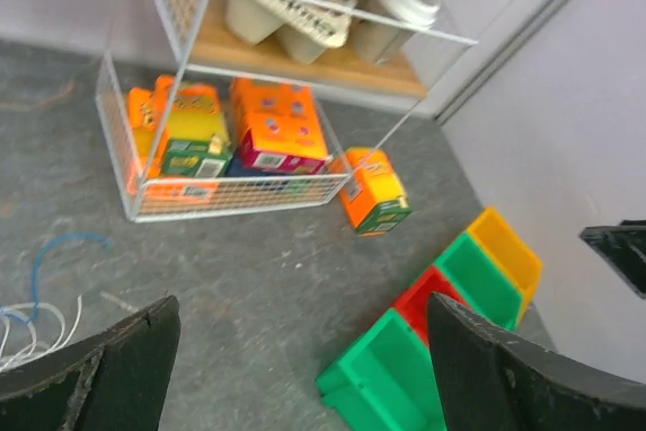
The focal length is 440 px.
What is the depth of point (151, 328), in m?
0.12
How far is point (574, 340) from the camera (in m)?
0.83
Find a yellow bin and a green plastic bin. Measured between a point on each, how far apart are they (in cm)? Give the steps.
Yellow bin: at (489, 231), depth ≈ 80.2 cm
Green plastic bin: at (467, 266), depth ≈ 72.8 cm
Gap in the image plane ≈ 9.1 cm
Depth gap = 80.2 - 72.8 = 7.4 cm
Straight-line distance = √(gap in the image plane² + depth gap²) = √(9.1² + 7.4²) = 11.7 cm
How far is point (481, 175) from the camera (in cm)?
98.7
